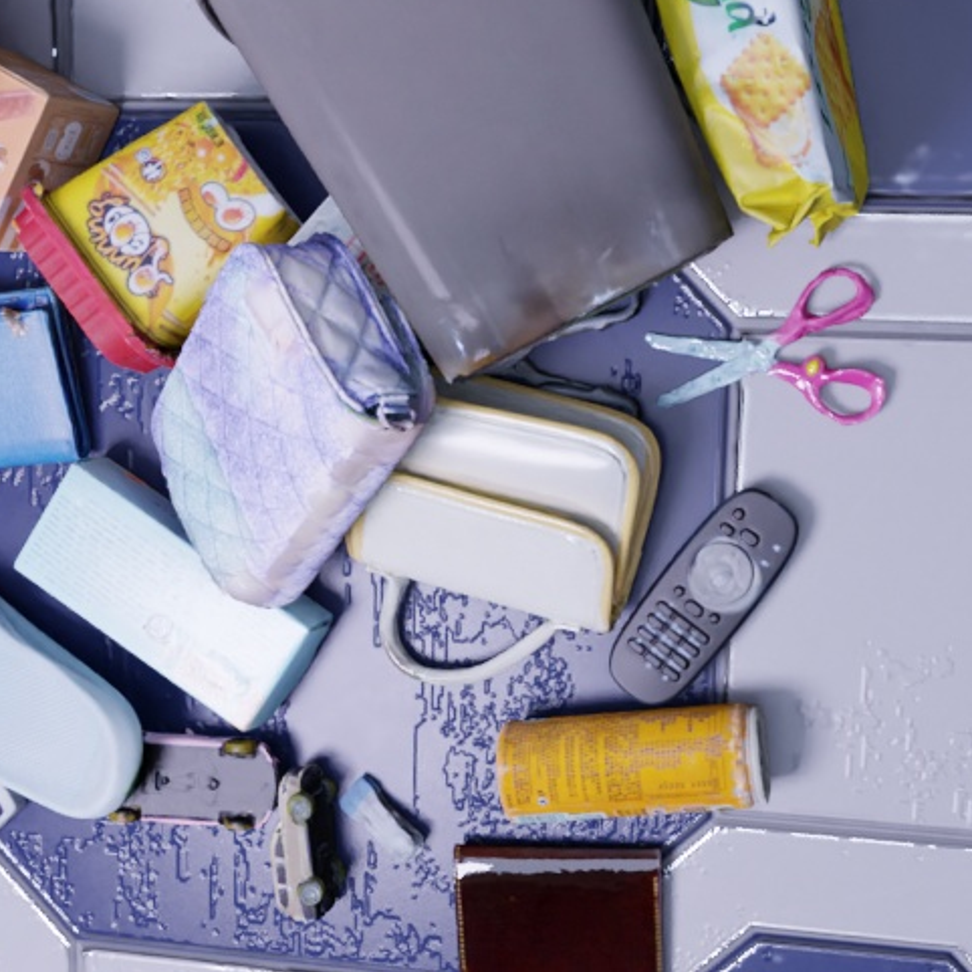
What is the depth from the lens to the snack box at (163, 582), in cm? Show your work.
Edges: (47, 503), (300, 680)
Real size parallel to the image plane ~ 17.9 cm
Size in the image = sqrt((300 - 47)**2 + (680 - 503)**2) = 309 px
Focal length ~ 1850 px
Depth = focal length * real size / size in the image = 1850 * 17.9 / 309 = 107.2 cm
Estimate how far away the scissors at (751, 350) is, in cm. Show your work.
Edges: (658, 398), (887, 398)
Real size parallel to the image plane ~ 12.3 cm
Size in the image = 887 - 658 = 229 px
Depth = focal length * real size / size in the image = 1850 * 12.3 / 229 = 99.4 cm
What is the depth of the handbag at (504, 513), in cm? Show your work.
Edges: (350, 528), (647, 528)
Real size parallel to the image plane ~ 16.4 cm
Size in the image = 647 - 350 = 297 px
Depth = focal length * real size / size in the image = 1850 * 16.4 / 297 = 102.2 cm
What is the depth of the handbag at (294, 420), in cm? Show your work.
Edges: (382, 291), (196, 553)
Real size parallel to the image plane ~ 17.1 cm
Size in the image = sqrt((382 - 196)**2 + (553 - 291)**2) = 321 px
Depth = focal length * real size / size in the image = 1850 * 17.1 / 321 = 98.6 cm
